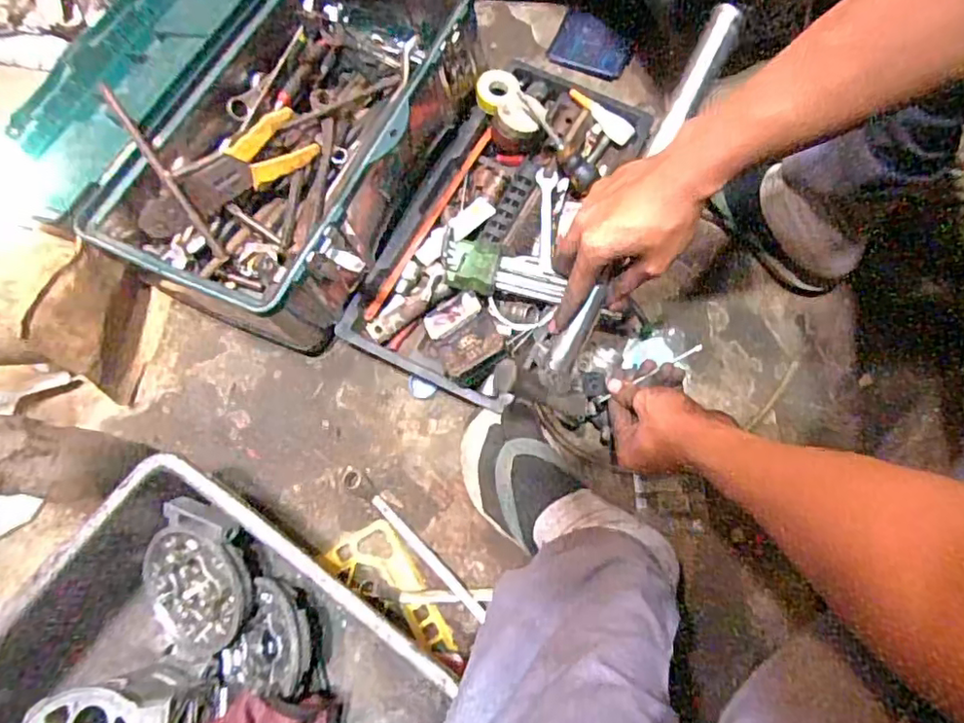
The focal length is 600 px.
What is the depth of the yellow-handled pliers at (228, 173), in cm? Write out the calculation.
Edges: (137, 222), (292, 120)
Actual span parallel to the image plane: about 19.7 cm
Span in the image = sqrt((292 - 137)^2 + (222 - 120)^2) = 186 px
Depth = focal length * actual span / span in the image = 600 * 19.7 / 186 = 63.5 cm
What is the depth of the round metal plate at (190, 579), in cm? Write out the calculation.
Edges: (174, 498), (217, 653)
Actual span parallel to the image plane: about 14.7 cm
Span in the image = sqrt((217 - 174)^2 + (653 - 498)^2) = 161 px
Depth = focal length * actual span / span in the image = 600 * 14.7 / 161 = 54.8 cm
